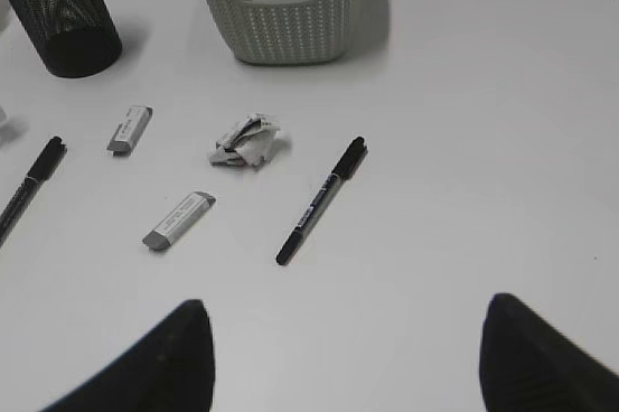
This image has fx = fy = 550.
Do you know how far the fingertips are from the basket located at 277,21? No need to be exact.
About 44 centimetres.
